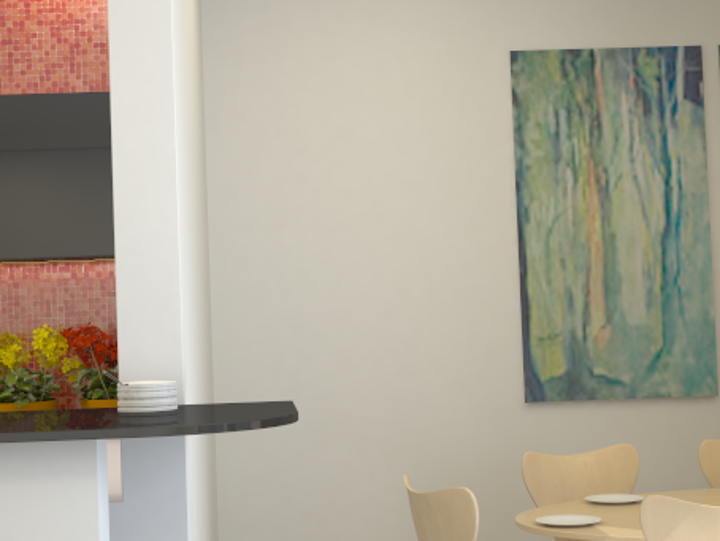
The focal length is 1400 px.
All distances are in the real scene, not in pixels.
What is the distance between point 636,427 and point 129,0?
133 inches

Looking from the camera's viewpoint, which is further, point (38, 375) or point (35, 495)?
point (38, 375)

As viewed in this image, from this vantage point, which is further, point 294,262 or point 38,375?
point 294,262

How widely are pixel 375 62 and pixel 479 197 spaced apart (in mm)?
730

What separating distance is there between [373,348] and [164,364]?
2.59 meters

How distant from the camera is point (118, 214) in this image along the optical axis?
3436 millimetres

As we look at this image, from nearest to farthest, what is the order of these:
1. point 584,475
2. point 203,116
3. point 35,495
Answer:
point 35,495 < point 584,475 < point 203,116

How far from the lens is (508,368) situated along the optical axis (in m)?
6.00

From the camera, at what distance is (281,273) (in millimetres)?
5944

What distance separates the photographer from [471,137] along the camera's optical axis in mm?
6028

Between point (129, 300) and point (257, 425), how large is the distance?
2.49 ft

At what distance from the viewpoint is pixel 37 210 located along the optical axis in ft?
18.1

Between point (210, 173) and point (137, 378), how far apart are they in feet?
8.53

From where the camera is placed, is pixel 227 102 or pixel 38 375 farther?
pixel 227 102

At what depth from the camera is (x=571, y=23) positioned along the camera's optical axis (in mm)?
6079

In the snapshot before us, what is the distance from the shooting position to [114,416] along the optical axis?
10.1 ft

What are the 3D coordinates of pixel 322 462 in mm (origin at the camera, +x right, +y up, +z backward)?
(-159, -809, -5927)

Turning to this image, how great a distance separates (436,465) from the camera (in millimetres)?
5966

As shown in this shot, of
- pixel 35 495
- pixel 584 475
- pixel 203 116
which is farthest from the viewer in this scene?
pixel 203 116

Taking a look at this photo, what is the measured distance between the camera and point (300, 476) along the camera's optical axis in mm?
5919

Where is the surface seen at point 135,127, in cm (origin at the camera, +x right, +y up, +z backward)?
(-56, 35, -345)

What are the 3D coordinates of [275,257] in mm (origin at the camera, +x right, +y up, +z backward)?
(-361, 54, -5946)

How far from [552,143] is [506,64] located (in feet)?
1.29
